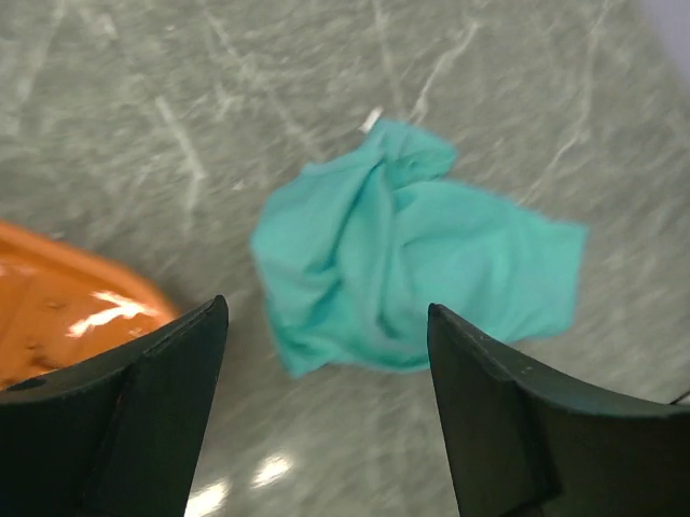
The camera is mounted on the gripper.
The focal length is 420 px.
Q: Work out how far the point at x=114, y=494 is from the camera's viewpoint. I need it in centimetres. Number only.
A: 8.0
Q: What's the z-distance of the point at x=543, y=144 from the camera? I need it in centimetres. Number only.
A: 51.2
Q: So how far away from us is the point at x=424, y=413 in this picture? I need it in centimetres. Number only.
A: 42.9
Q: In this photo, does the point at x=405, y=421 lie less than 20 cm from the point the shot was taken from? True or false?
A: false
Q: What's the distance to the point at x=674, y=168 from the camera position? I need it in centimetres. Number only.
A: 54.1
